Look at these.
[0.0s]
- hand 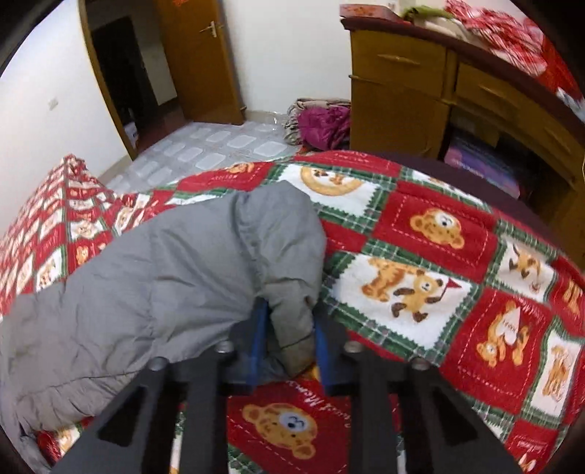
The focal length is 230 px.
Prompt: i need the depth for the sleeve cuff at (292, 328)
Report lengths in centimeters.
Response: 10 cm

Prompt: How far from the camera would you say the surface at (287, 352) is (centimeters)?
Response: 9 cm

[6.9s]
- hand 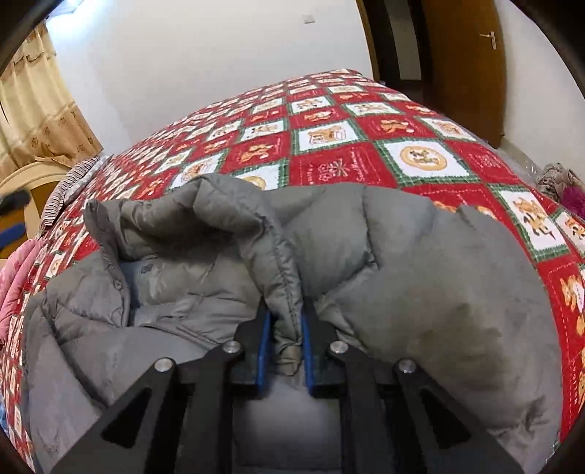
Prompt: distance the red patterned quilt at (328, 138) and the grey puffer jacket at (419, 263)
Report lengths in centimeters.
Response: 22 cm

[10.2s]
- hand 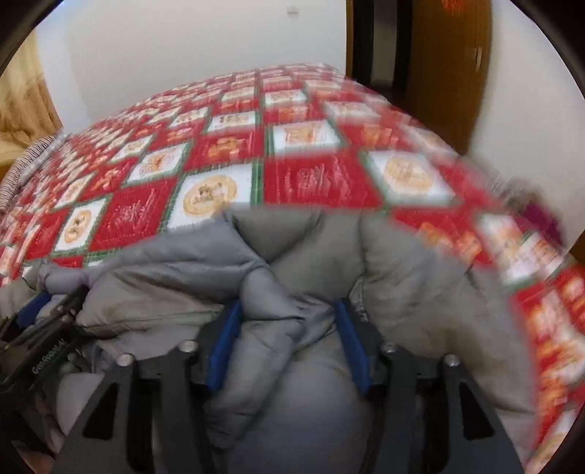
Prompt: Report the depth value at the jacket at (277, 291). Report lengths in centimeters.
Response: 10 cm

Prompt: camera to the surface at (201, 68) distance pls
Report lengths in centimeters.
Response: 121 cm

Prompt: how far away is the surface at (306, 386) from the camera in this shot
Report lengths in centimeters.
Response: 7 cm

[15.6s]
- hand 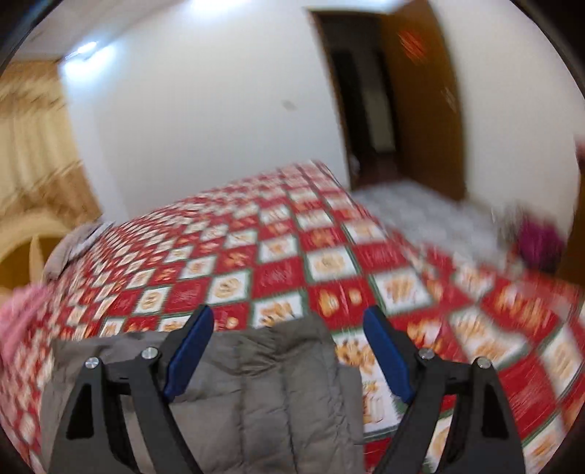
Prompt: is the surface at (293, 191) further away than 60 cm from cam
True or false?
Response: true

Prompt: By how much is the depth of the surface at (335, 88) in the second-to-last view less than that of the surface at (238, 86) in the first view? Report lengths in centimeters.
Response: 101 cm

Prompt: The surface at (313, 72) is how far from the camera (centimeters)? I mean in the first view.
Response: 103 cm

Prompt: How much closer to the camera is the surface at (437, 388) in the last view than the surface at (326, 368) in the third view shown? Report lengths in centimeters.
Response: 3 cm

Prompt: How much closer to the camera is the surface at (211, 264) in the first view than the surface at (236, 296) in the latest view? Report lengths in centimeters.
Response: 27 cm

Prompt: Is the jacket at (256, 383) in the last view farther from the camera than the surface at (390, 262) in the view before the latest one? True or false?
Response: true

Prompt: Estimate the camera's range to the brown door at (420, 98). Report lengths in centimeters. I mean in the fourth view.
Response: 141 cm

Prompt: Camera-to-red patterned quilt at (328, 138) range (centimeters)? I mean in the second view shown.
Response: 25 cm

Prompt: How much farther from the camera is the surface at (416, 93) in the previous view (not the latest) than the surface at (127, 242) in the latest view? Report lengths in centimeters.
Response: 69 cm

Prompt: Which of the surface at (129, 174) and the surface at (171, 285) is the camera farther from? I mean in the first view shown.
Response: the surface at (129, 174)

